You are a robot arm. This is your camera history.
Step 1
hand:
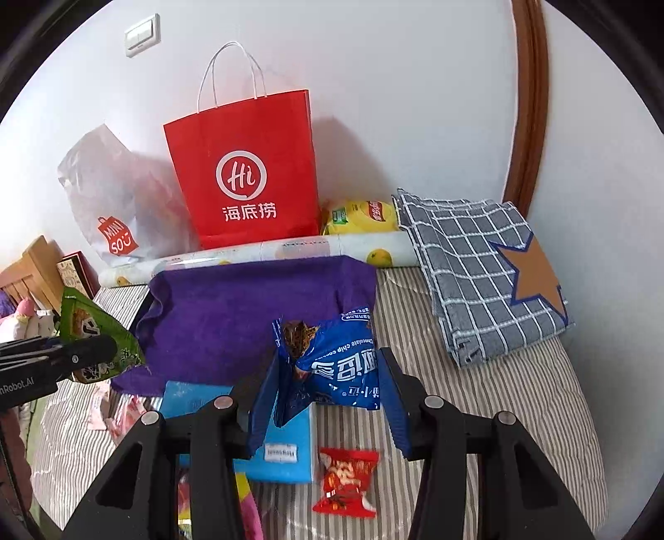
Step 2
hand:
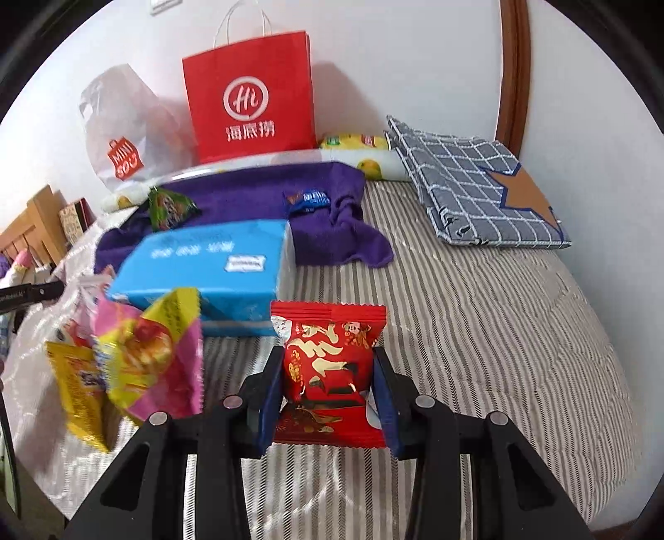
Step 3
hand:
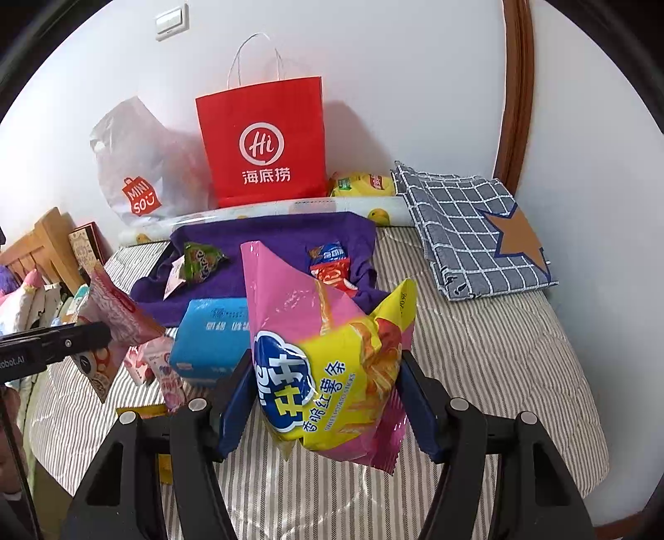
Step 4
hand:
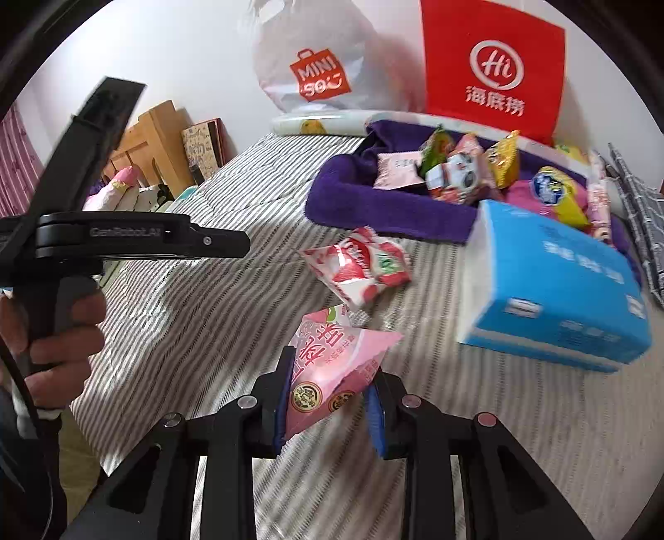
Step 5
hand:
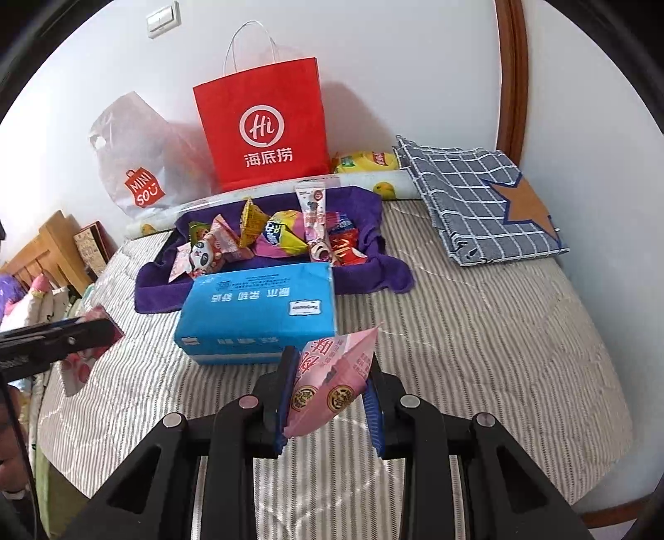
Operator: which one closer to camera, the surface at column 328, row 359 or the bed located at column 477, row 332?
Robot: The surface at column 328, row 359
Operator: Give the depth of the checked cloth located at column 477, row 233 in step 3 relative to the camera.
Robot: About 38.9 cm
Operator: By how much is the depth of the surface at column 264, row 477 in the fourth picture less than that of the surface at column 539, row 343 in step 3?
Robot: 15.6 cm
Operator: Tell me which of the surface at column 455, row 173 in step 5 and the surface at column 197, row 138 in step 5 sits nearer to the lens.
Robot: The surface at column 455, row 173 in step 5
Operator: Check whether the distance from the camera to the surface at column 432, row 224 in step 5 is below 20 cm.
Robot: No
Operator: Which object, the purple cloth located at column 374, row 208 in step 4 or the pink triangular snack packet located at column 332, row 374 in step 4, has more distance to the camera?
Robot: The purple cloth
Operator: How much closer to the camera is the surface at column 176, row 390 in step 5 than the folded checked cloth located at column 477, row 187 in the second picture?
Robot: 9.5 cm
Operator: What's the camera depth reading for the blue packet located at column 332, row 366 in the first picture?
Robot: About 10.5 cm
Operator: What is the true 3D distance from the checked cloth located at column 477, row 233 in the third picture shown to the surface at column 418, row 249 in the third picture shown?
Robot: About 11.8 cm
